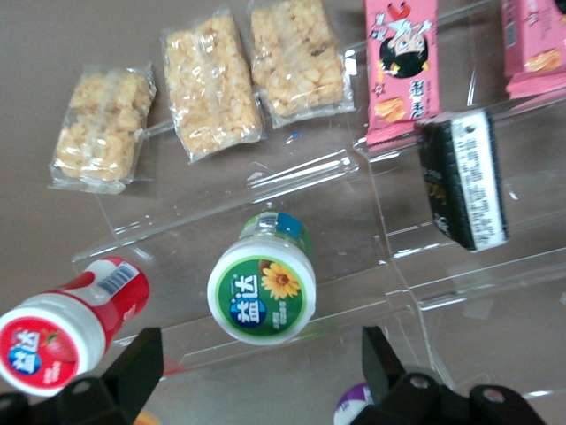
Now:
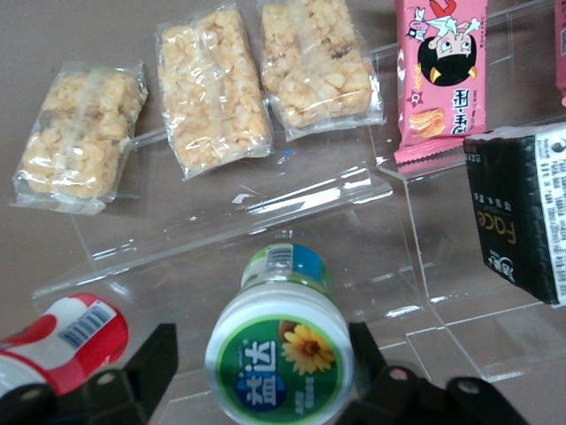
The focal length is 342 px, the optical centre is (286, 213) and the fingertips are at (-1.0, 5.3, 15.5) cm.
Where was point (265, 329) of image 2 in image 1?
[249, 266]
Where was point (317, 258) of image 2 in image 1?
[298, 223]
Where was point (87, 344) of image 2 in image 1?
[119, 293]
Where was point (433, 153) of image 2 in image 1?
[397, 135]
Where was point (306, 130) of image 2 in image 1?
[290, 119]
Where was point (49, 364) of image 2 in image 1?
[94, 302]
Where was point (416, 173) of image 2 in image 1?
[380, 152]
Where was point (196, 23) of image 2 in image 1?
[195, 28]
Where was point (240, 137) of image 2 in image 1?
[235, 126]
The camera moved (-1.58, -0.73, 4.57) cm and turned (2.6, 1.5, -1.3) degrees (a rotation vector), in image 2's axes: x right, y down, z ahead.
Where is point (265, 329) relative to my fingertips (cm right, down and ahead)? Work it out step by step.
Same point in image 1: (249, 266)
Lens distortion: small
Without the rotation = (249, 266) rotated by (-2.6, -1.5, 1.3) degrees = (238, 281)
Disparity in y = 281 - 329 = -48 px
Pixels from centre = 281 - 213 = 68 px
Depth = (focal length · move down - pixels from centre · move ahead) / disparity = (342 · (-0.73) - 68 · 4.57) / (-48) = (-249.66 - 310.76) / (-48) = -560.42 / (-48) = 11.7 cm
Right of the camera = (x - centre x) · depth / focal length = (265 - 286) · 11.7 / 342 = -0.7 cm
Down from the camera = (y - centre y) · depth / focal length = (329 - 213) · 11.7 / 342 = 4.0 cm
Offset = (right, down, depth) - fingertips = (-0.7, 4.0, 11.7) - (-1.0, 5.3, 15.5) = (0.3, -1.3, -3.8) cm
Would closing now pinch that exact spot? maybe
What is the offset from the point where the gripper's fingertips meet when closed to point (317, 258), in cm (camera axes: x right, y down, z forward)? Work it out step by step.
Same point in image 1: (298, 223)
Lens distortion: small
Without the rotation = (298, 223) rotated by (-2.6, -1.5, 1.3) degrees = (289, 239)
Disparity in x = 289 - 317 = -28 px
Pixels from centre = 289 - 286 = 3 px
Depth = (focal length · move right - pixels from centre · move ahead) / disparity = (342 · (-1.58) - 3 · 4.57) / (-28) = (-540.36 - 13.71) / (-28) = -554.07 / (-28) = 19.8 cm
Right of the camera = (x - centre x) · depth / focal length = (317 - 286) · 19.8 / 342 = 1.8 cm
Down from the camera = (y - centre y) · depth / focal length = (258 - 213) · 19.8 / 342 = 2.6 cm
Offset = (right, down, depth) - fingertips = (1.8, 2.6, 19.8) - (-1.0, 5.3, 15.5) = (2.8, -2.7, 4.3) cm
Would closing now pinch that exact spot? no
